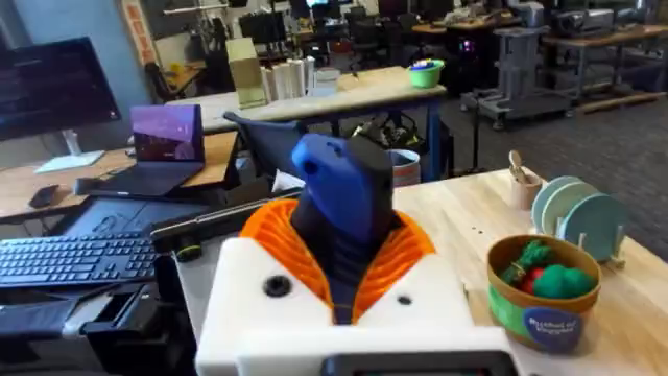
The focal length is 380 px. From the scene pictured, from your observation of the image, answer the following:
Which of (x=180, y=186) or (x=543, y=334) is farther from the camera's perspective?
(x=180, y=186)

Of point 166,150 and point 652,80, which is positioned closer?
point 166,150

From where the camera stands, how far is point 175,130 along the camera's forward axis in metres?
1.518

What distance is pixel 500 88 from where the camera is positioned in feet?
12.351

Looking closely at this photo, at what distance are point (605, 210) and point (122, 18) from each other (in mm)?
3057

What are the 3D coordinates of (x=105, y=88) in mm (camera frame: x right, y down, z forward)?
(-990, -401, 1624)

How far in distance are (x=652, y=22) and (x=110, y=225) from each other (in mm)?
4688

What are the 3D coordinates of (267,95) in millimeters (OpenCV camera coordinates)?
(-455, -558, 2456)

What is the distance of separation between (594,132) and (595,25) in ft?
3.310

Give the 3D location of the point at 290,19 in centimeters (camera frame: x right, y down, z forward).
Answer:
(-70.8, -241.3, 565.0)

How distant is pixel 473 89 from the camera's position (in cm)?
439.1

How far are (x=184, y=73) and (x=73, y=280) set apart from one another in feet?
13.326

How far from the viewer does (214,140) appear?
180.9 cm

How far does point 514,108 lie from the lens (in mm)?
3549

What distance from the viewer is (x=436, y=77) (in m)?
2.275

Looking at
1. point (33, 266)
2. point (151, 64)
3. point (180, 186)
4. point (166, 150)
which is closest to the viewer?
point (33, 266)

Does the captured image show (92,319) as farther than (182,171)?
No

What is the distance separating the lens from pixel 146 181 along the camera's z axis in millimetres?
1416

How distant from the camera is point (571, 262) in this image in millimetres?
533

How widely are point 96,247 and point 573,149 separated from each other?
332.1 cm

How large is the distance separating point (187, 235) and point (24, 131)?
6.180ft

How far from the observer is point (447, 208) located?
0.851 meters

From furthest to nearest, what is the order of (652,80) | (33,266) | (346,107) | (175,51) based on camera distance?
(175,51), (652,80), (346,107), (33,266)
